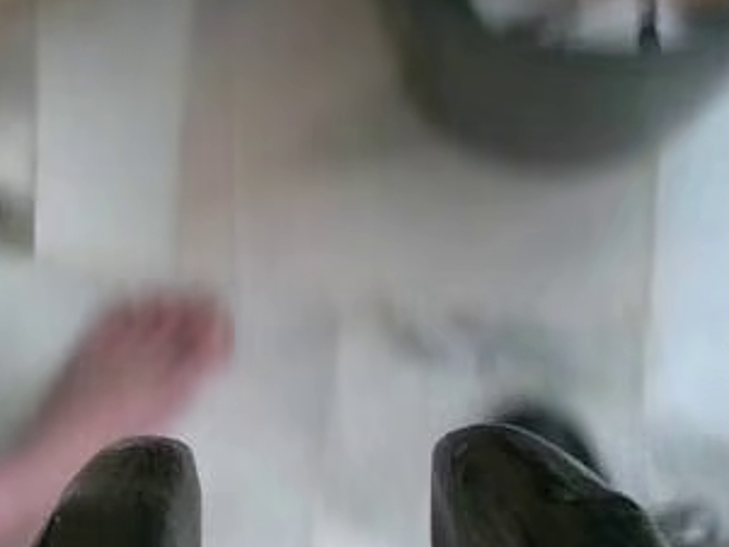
more distant of the surface at (209, 175) / the surface at (584, 509): surface at (209, 175)
more distant of the surface at (628, 27) / the surface at (289, 487): surface at (289, 487)
the surface at (209, 83) distance from lens (millimetres): 719
the surface at (161, 335) distance from viewpoint (millimetres): 666
the surface at (599, 347) depth value (millimetres): 645
the surface at (209, 83)–the surface at (628, 27) distance (millimetres): 352
